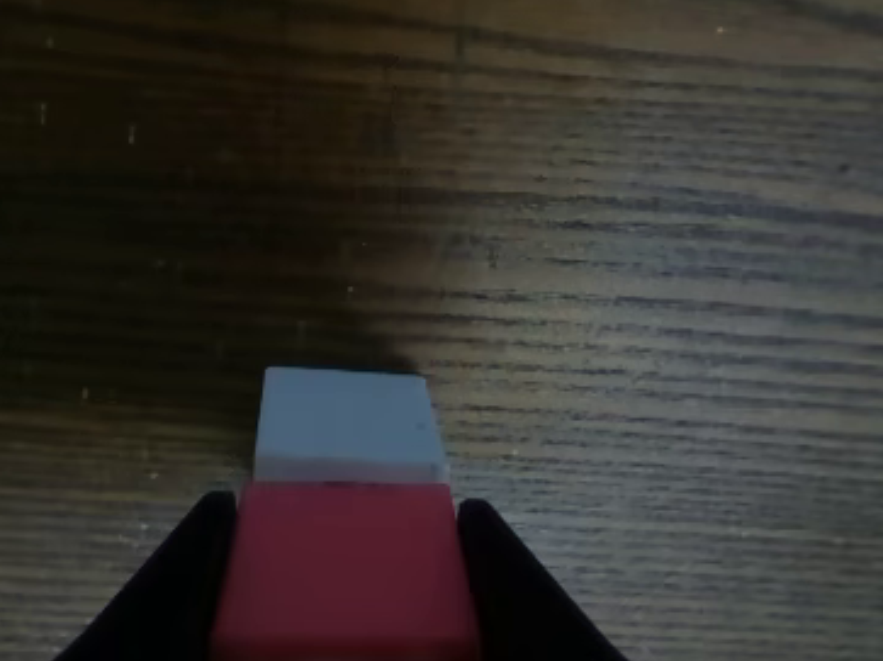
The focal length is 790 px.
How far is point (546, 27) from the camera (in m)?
0.113
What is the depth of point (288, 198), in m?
0.119
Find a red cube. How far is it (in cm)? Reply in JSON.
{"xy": [344, 608], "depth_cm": 7.7}
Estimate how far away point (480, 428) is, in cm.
13.1
